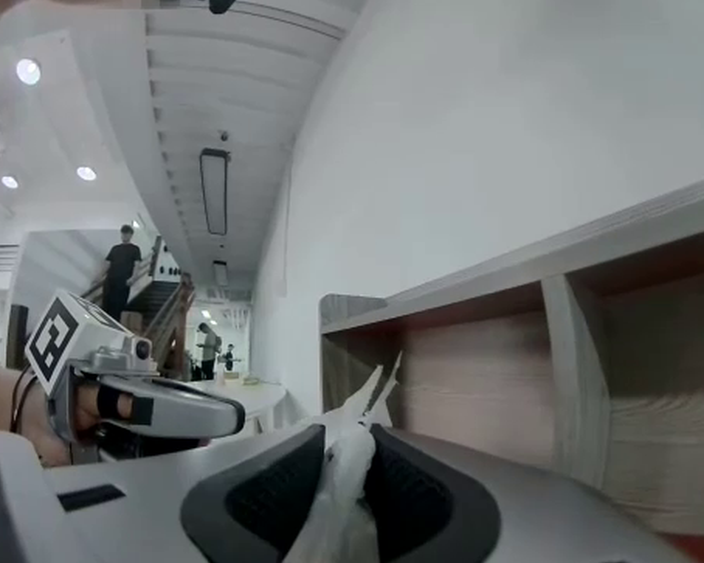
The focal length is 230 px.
Q1. From where the camera stands, is the point at (540,323) or the point at (314,231) closer?
A1. The point at (540,323)

Q2. Distance of the point at (207,262) from the lens? Roughly is fine.
A2. Around 3.73 metres

Q3. Depth to the point at (234,239), please. Roughly is fine.
A3. Around 3.12 metres

Q4. Can you see whether the point at (506,270) or the point at (255,214) is farther from the camera?
A4. The point at (255,214)

Q5. What is the true 3D distance from the point at (234,239) to the point at (314,231)? Roughly is fine.
A5. Around 2.68 metres

Q6. the depth at the point at (534,143)? Roughly is fine.
A6. Around 0.21 metres

